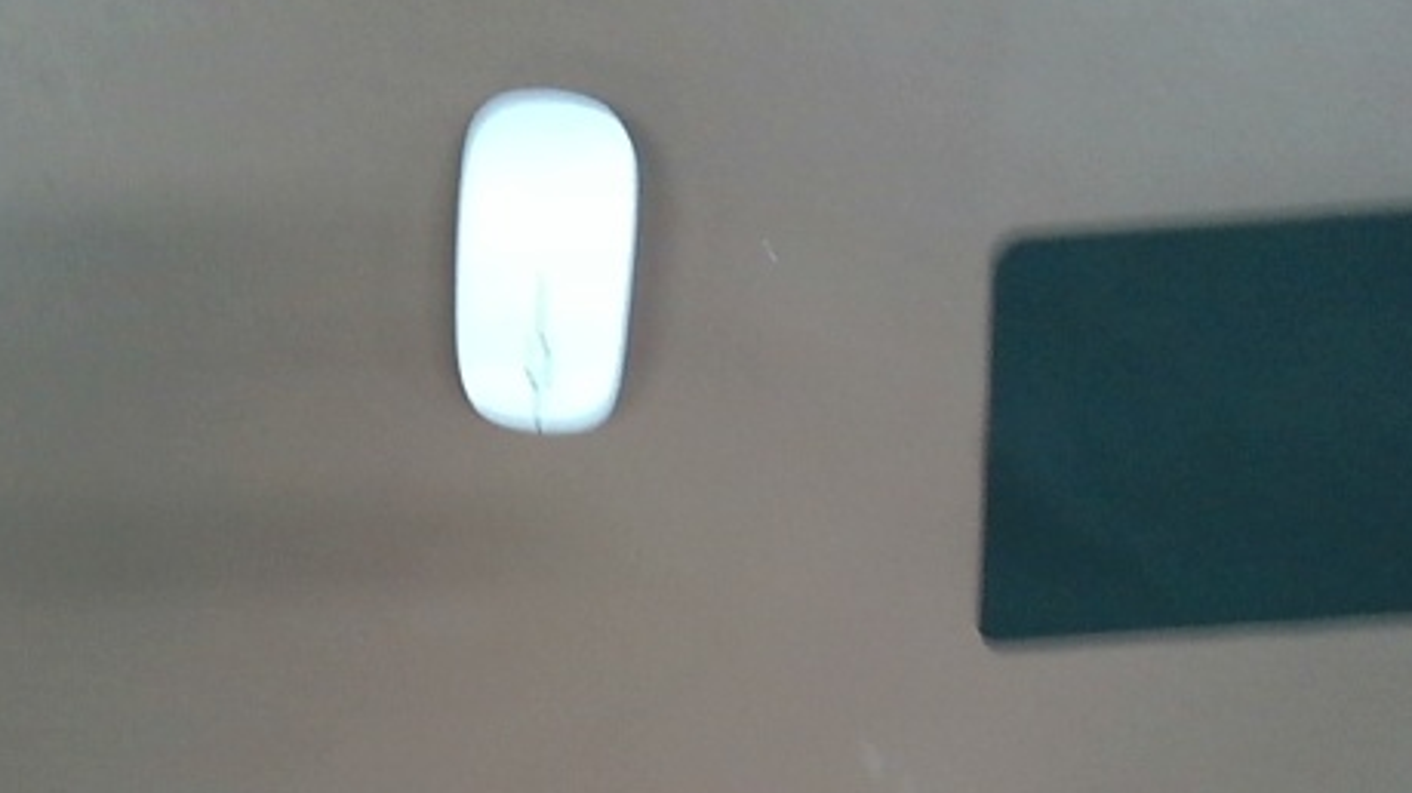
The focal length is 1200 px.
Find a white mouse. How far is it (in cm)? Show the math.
Pixel: (552, 161)
Opposite edges: (546, 90), (546, 431)
Span in the image = 431 − 90 = 341 px
Actual span ≈ 11.3 cm
Depth = focal length × actual span / span in the image = 1200 × 11.3 / 341 = 39.8 cm
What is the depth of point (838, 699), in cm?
47.6
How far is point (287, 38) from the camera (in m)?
0.381
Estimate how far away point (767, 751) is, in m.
0.486
